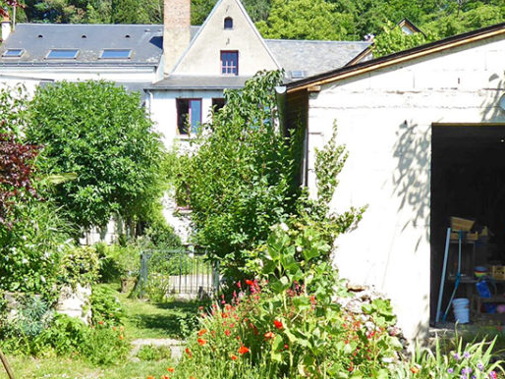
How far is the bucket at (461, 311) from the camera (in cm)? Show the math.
Edge pixels: (460, 297), (461, 324)
True size ≈ 39.6 cm
Size in pixels = √((461 − 460)² + (324 − 297)²) = 27 px
Focal length ≈ 660 px
Distance = focal length × true size / size in pixels = 660 × 39.6 / 27 = 968.0 cm
